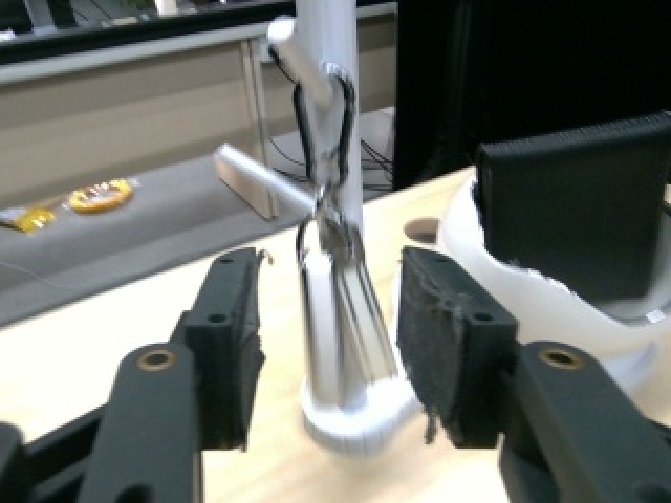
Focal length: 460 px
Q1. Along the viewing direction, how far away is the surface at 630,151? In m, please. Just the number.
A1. 0.25

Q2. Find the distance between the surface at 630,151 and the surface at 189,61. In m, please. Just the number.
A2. 1.34

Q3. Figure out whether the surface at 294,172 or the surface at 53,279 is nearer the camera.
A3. surface at 53,279

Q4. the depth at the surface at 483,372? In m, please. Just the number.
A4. 0.08

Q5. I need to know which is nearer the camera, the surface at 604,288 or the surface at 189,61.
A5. surface at 604,288

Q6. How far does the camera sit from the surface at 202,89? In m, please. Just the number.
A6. 1.39

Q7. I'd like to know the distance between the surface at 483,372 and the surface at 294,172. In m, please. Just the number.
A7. 2.04

